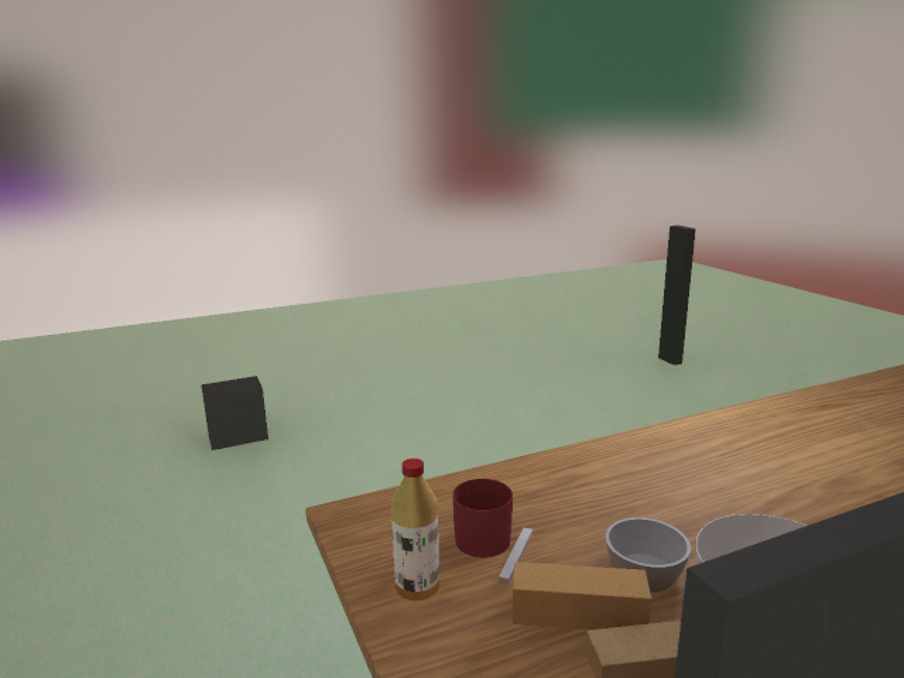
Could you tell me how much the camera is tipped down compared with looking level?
18 degrees
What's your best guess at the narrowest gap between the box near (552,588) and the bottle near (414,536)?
10.9 centimeters
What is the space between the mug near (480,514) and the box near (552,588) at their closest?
8.9 centimeters
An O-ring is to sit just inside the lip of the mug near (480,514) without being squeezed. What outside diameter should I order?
9.1 centimeters
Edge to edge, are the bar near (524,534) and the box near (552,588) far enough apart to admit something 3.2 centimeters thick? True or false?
False
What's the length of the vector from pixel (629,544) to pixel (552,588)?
20.6 centimeters
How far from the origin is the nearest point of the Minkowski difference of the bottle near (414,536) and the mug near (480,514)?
6.7 centimeters
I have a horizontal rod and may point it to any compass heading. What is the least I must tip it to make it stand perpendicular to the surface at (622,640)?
90 degrees
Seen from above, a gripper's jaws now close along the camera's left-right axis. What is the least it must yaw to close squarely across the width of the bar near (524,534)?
22 degrees
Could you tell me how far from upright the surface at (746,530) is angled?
5 degrees
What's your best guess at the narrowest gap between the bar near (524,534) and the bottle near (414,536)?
8.7 centimeters
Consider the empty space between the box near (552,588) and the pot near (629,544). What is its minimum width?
1.0 centimeters
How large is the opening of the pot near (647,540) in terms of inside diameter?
11.1 centimeters
